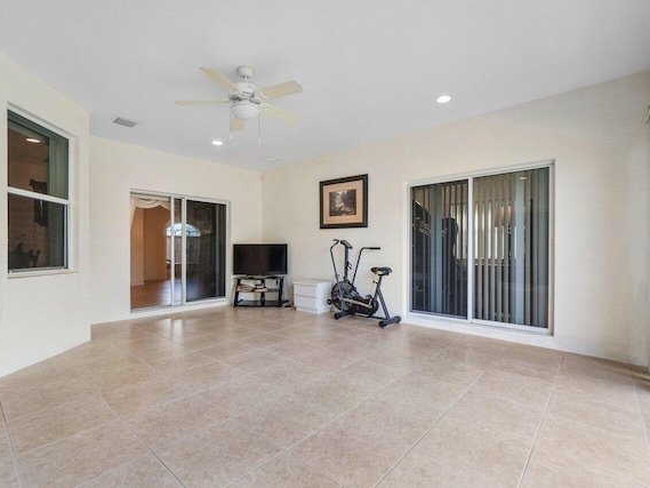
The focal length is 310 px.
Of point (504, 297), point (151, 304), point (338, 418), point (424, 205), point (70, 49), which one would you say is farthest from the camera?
point (151, 304)

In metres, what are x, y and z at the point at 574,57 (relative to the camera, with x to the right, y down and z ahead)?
(2.35, -1.76, 3.00)

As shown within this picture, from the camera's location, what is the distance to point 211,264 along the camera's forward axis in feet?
21.9

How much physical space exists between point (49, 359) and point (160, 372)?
146 cm

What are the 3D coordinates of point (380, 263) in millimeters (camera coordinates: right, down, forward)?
(949, 332, 5357)

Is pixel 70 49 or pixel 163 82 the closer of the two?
pixel 70 49

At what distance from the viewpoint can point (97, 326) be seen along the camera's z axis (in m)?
4.85

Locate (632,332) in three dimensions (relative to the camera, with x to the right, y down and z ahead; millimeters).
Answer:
(3179, 912, 3295)

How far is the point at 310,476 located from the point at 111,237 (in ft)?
16.6

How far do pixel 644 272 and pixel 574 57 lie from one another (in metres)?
2.25

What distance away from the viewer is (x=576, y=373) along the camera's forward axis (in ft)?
10.1

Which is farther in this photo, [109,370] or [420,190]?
[420,190]

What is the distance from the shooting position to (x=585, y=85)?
138 inches

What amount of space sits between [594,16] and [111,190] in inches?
247

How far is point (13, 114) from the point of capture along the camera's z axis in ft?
10.4

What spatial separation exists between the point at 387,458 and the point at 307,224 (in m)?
5.05

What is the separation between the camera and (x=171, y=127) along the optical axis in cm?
461

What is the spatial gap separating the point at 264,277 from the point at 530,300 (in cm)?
476

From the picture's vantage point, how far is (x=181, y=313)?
5862mm

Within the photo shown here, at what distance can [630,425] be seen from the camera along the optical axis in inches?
86.3

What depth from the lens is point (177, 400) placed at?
2506 mm

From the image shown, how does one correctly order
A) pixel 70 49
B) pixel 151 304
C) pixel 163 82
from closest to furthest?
1. pixel 70 49
2. pixel 163 82
3. pixel 151 304

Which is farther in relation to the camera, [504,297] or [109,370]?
[504,297]
